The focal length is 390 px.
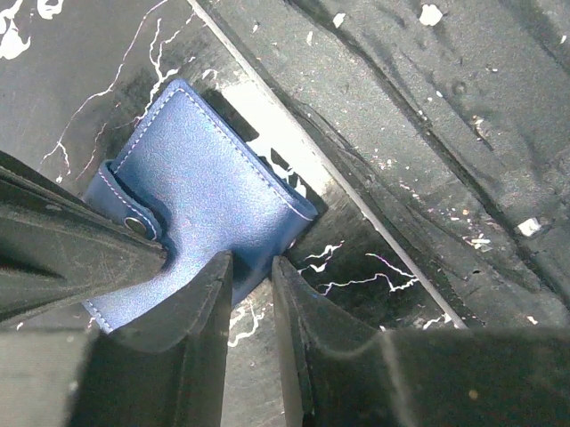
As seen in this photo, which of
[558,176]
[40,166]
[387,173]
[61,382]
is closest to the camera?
[61,382]

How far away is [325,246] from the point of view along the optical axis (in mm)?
150

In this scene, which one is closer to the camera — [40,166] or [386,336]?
[386,336]

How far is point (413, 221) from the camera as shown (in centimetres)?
15.0

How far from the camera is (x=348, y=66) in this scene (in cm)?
14.9

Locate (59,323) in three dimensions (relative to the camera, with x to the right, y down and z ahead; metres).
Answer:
(-0.121, 0.059, 0.196)

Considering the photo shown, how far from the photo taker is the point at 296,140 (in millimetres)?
147

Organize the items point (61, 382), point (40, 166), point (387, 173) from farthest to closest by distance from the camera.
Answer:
point (40, 166) > point (387, 173) > point (61, 382)

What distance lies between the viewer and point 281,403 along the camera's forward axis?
0.542ft

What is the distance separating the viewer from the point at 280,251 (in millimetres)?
149

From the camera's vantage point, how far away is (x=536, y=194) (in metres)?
0.132

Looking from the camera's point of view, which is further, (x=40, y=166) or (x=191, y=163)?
(x=40, y=166)

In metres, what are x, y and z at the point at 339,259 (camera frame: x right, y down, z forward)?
(0.021, 0.018, 0.149)

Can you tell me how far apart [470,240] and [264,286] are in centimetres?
8.0

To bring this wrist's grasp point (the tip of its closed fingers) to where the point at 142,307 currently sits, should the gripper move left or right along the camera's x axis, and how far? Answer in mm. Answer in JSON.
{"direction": "left", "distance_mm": 48}

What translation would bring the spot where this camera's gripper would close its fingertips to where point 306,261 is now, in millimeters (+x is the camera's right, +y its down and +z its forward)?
(22, 0, 4)

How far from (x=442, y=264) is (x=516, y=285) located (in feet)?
0.084

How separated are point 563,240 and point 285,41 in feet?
0.397

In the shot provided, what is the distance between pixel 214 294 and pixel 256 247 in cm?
4.6

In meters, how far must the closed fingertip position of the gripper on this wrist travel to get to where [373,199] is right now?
0.054

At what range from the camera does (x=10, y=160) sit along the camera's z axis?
5.20 inches

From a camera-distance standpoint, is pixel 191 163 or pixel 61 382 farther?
pixel 191 163

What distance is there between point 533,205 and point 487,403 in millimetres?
123

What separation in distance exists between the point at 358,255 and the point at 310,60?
7.8 centimetres

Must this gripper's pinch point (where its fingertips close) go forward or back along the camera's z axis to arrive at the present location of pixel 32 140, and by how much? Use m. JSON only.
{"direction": "forward", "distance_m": 0.033}

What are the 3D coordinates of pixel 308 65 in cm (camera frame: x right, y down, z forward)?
(0.9, -5.8, 15.2)

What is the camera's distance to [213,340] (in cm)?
9.2
